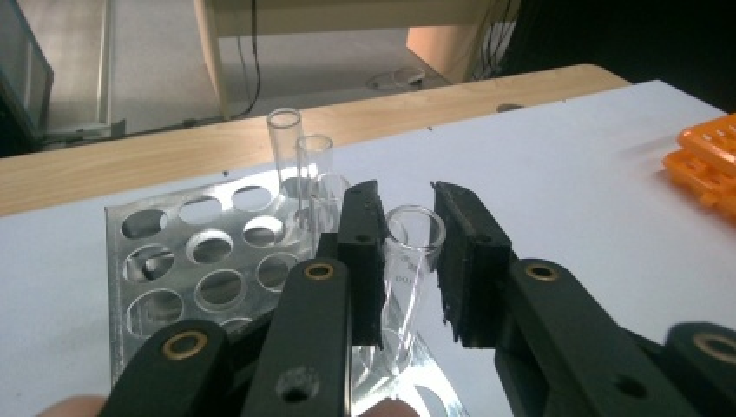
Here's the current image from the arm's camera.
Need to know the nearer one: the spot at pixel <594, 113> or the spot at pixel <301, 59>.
spot at pixel <594, 113>
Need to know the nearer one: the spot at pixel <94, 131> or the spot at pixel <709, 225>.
spot at pixel <709, 225>
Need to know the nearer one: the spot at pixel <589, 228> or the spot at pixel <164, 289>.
spot at pixel <164, 289>
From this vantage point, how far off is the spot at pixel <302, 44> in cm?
216.4
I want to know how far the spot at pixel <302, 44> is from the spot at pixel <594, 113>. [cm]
201.7
